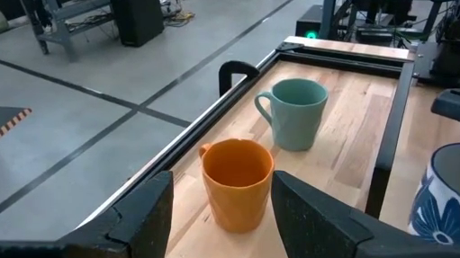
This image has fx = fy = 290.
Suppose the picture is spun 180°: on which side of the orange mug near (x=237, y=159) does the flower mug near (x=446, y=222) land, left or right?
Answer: Left.
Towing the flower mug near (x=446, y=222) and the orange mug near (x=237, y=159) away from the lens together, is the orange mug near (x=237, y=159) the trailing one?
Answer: No.
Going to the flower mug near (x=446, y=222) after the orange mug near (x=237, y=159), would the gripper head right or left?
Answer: Right.
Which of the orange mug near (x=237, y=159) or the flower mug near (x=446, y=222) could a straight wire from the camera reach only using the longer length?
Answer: The orange mug.
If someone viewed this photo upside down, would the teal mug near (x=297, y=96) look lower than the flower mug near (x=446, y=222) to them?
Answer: Yes.
